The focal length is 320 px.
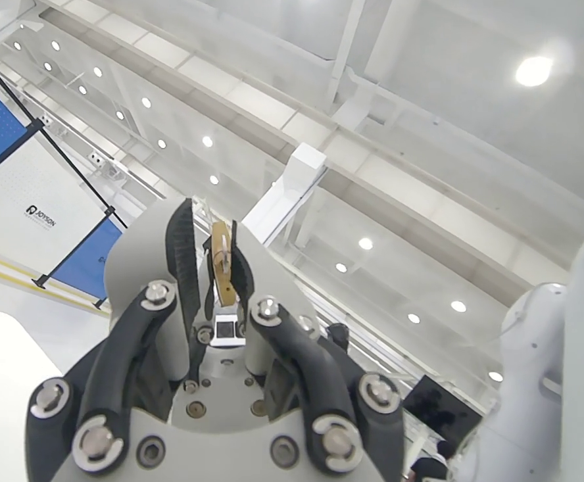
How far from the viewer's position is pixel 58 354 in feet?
6.671

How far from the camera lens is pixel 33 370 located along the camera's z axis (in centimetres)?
47.9

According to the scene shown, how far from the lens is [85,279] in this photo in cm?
360.1

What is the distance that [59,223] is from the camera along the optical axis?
2.675 m

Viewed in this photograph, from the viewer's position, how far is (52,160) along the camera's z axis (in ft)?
7.299

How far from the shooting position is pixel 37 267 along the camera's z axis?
9.008 ft
